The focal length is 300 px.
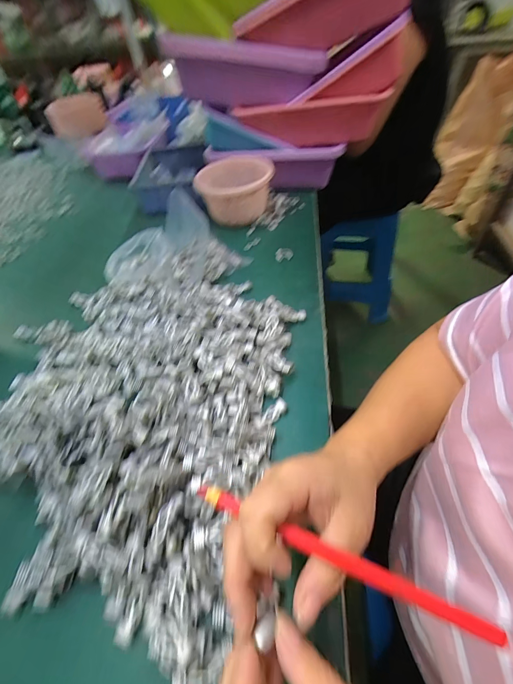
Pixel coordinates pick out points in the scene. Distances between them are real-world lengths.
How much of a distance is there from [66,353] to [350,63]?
61.5 centimetres

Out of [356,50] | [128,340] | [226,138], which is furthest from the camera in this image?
[226,138]

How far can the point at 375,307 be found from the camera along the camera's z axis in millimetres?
1329

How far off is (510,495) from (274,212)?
583 mm

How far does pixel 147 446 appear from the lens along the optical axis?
30.0 cm

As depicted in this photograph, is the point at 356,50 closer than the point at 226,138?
Yes

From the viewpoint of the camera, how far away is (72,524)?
0.863 feet

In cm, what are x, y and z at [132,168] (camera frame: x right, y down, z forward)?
(-34.9, -48.8, 85.5)

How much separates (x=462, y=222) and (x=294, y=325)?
1.663 metres

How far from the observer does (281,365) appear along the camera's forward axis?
14.60 inches

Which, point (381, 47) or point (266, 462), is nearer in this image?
point (266, 462)

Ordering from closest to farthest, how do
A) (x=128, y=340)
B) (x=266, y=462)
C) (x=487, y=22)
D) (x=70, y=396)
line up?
(x=266, y=462) → (x=70, y=396) → (x=128, y=340) → (x=487, y=22)

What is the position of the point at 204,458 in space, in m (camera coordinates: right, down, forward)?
(-0.049, 0.110, 0.288)

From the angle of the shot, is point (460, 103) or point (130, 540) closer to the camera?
point (130, 540)

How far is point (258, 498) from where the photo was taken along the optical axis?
6.86 inches

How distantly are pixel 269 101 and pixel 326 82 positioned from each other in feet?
0.490

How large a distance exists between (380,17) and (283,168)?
0.846 ft

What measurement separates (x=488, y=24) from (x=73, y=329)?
6.378 ft

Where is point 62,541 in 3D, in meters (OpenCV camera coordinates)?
(-0.165, 0.170, 0.258)

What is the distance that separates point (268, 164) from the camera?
626 mm

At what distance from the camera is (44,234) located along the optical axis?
696 mm

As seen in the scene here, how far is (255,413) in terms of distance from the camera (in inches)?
13.13

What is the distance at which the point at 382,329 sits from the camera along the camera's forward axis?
4.509ft
